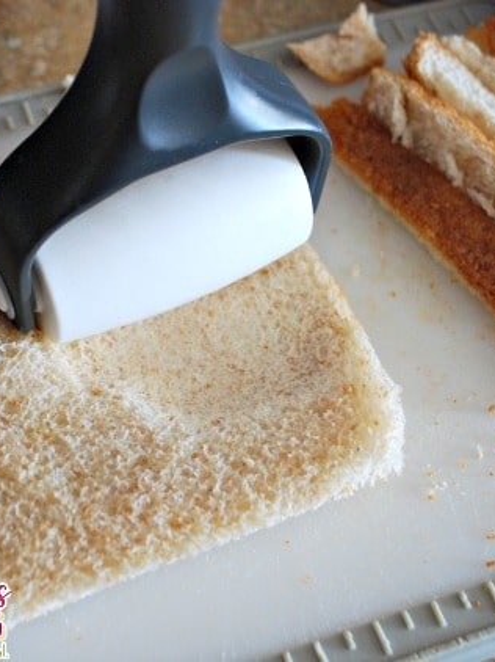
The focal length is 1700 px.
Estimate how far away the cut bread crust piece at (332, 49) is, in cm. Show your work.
Opposite edges: (296, 58), (372, 15)
Real span ≈ 2.2 cm
Span in pixels = sqrt((372 - 296)^2 + (58 - 15)^2) = 87 px
Depth = focal length * real span / span in pixels = 1700 * 2.2 / 87 = 43.0 cm
